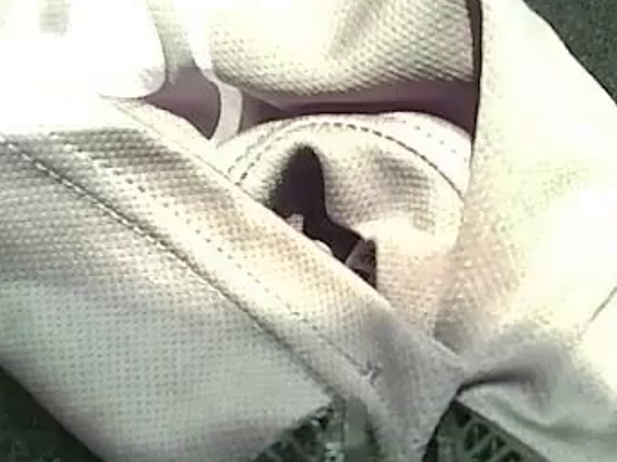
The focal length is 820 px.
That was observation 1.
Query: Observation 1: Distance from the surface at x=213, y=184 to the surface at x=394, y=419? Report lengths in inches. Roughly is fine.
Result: About 2 inches
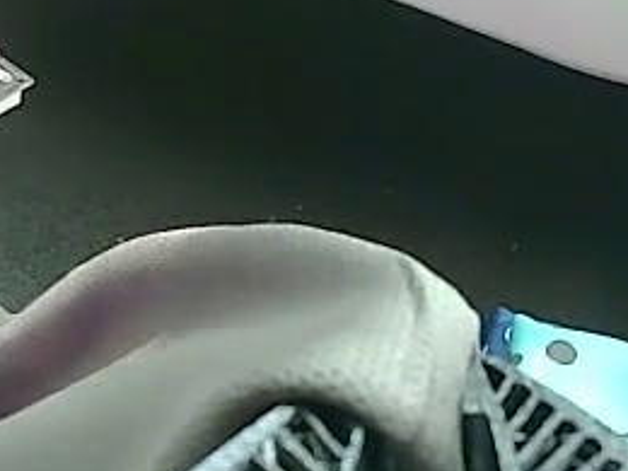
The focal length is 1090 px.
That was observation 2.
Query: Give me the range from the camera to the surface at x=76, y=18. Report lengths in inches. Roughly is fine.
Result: About 19 inches
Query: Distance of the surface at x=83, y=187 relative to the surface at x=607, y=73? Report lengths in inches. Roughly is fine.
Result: About 10 inches
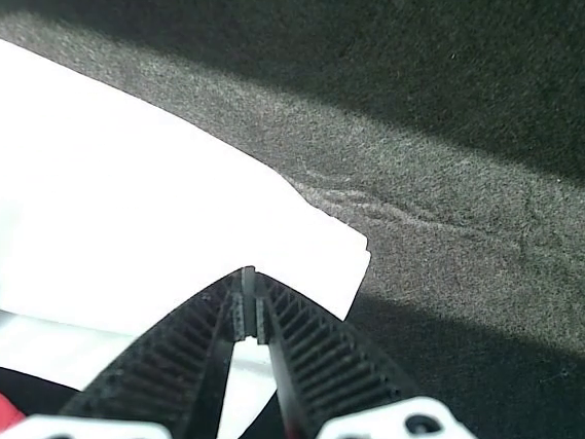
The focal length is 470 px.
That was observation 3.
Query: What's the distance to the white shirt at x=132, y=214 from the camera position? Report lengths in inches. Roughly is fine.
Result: About 8 inches
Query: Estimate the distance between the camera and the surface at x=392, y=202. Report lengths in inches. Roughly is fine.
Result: About 8 inches
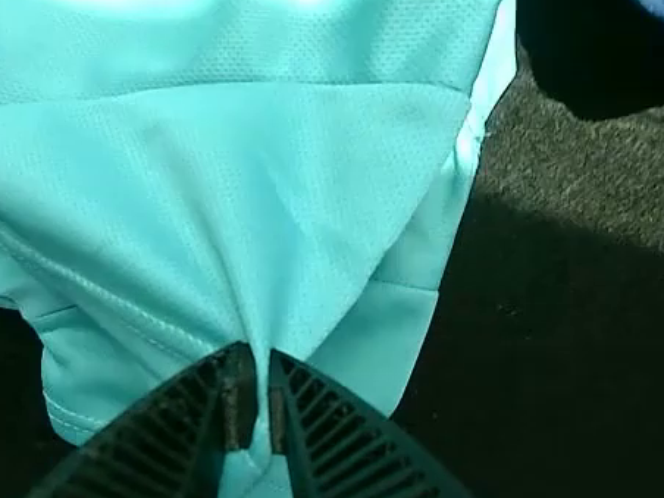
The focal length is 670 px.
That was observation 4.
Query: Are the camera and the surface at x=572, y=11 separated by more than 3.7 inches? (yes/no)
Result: Yes
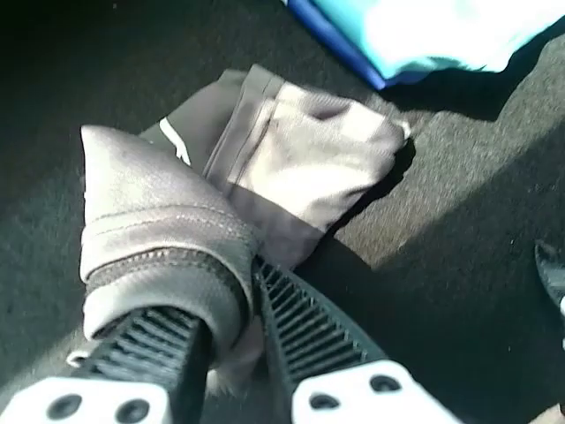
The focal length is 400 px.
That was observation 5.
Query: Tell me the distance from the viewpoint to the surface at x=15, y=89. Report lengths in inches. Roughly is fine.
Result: About 10 inches
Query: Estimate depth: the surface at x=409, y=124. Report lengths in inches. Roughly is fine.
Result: About 10 inches
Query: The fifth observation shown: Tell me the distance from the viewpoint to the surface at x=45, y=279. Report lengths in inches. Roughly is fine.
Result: About 10 inches
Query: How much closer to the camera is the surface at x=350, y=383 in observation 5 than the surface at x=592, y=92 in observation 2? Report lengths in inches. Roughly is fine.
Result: 17 inches
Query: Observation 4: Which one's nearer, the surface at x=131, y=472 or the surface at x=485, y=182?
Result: The surface at x=131, y=472
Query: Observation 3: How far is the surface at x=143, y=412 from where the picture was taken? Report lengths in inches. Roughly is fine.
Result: About 3 inches
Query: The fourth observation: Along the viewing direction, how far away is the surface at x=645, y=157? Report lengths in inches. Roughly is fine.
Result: About 9 inches
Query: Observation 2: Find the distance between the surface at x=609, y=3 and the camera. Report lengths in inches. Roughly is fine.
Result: About 19 inches
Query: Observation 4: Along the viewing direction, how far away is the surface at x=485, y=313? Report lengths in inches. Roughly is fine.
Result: About 9 inches
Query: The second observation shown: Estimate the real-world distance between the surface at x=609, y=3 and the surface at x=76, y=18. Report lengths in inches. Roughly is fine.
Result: About 9 inches
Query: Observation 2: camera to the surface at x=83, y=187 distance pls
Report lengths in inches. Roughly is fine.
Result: About 18 inches
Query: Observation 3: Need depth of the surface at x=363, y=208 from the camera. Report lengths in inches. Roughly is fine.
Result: About 8 inches
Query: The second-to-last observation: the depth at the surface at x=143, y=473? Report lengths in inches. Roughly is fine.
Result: About 4 inches
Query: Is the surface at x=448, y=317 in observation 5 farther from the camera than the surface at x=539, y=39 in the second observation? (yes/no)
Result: No
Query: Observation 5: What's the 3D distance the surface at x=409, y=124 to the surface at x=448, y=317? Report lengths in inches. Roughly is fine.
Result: About 5 inches
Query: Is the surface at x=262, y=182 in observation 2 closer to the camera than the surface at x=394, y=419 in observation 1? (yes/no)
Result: No
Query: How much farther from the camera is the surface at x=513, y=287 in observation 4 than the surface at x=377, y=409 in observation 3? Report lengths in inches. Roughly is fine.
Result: 6 inches
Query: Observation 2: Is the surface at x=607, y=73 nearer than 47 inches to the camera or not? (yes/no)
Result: Yes
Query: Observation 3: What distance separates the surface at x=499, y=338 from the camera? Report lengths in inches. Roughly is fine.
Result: About 9 inches
